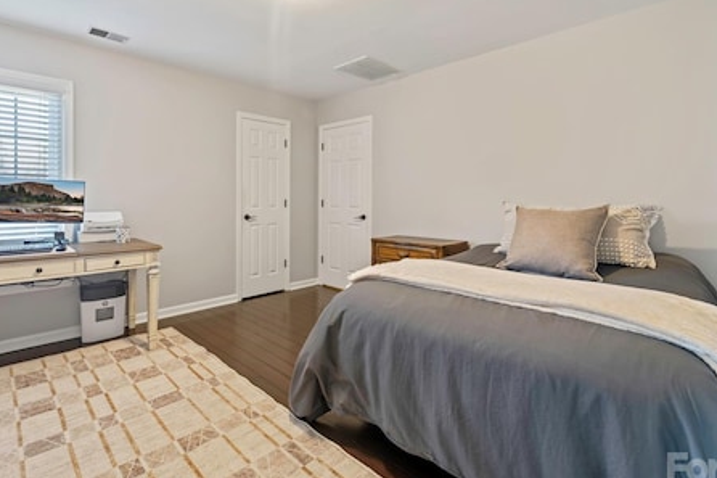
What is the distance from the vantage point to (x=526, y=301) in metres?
1.62

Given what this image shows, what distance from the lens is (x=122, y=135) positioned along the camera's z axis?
304cm

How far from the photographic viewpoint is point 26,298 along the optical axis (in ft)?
8.73

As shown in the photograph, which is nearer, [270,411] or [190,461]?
[190,461]

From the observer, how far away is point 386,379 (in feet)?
5.52

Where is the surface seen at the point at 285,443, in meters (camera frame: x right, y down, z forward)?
(-0.37, 0.96, 1.85)

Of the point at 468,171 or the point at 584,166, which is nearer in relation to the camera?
the point at 584,166

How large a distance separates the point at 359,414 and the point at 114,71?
331cm

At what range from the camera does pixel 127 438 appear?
1.80 metres

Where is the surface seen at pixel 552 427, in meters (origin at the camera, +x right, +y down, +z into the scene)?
(0.58, 0.57, 1.29)

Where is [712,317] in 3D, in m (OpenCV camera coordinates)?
(1.25, 0.27, 1.53)

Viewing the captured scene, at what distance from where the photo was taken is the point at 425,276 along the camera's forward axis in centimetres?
197

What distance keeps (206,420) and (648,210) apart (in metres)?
2.96

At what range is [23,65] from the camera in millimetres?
2470

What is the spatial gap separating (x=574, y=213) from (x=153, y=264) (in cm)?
291

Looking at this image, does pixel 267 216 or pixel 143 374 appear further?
pixel 267 216

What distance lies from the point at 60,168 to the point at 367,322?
2.81 meters

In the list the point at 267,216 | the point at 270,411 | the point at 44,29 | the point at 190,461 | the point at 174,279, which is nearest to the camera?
the point at 190,461

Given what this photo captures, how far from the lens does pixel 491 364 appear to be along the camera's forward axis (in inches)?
55.2

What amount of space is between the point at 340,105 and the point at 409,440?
3.83 meters

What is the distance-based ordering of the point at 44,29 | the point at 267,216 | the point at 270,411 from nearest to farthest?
1. the point at 270,411
2. the point at 44,29
3. the point at 267,216

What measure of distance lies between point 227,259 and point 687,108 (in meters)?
3.96

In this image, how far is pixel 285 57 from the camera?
3236 millimetres
